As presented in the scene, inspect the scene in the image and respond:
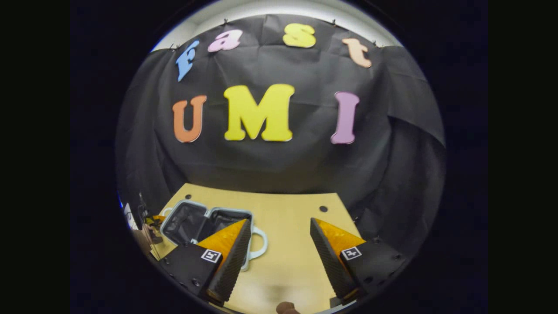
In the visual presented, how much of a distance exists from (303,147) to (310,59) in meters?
0.558

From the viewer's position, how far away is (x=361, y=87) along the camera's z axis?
1.871 ft

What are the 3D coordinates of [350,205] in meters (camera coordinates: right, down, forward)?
(0.510, 0.371, 0.860)

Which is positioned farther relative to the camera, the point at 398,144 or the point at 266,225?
the point at 398,144

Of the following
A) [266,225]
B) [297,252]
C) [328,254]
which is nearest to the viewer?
[328,254]

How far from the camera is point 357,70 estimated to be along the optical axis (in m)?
0.539

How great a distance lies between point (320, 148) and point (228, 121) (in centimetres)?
50.3

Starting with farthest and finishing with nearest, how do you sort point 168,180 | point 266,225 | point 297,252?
point 168,180
point 266,225
point 297,252

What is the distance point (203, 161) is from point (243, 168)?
274mm

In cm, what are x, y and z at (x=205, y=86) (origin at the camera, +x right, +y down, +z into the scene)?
(-42.9, -48.5, 61.3)

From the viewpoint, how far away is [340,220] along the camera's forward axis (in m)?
0.584

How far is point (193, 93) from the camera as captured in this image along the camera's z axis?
63.0 centimetres

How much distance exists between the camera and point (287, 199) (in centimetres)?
76.5

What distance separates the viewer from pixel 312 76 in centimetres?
57.4

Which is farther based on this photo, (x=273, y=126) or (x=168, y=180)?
(x=168, y=180)

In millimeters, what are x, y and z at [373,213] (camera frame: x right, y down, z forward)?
(787, 510, 886)

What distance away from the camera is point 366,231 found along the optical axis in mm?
909

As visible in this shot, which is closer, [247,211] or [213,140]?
[247,211]

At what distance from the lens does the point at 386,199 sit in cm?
78.1

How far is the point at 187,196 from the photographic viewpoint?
699 millimetres

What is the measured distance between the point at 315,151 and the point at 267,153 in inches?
9.64

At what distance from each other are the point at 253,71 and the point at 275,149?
1.608 ft

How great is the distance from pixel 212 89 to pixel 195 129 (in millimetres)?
293
